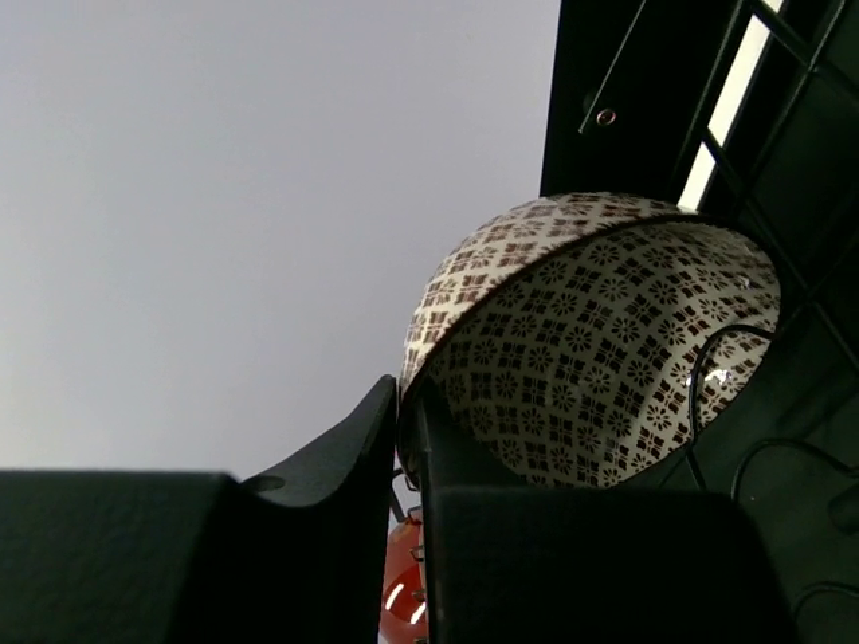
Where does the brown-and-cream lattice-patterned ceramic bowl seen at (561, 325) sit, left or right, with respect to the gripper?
Right, as far as I can tell.

